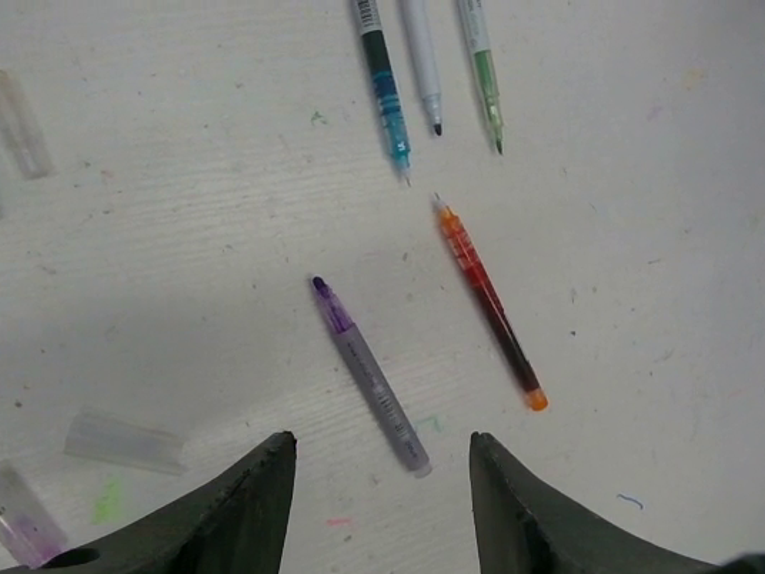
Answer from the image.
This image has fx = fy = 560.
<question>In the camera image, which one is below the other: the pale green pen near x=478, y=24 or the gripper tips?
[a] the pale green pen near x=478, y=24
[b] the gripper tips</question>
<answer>[b] the gripper tips</answer>
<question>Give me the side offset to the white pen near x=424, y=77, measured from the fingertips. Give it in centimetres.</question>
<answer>Right by 1.3cm.</answer>
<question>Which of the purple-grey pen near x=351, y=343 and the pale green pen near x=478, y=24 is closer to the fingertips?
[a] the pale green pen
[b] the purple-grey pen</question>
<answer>[b] the purple-grey pen</answer>
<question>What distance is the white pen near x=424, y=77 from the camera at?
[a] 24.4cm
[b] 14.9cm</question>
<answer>[a] 24.4cm</answer>
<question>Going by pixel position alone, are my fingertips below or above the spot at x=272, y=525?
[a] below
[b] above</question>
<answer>[b] above</answer>
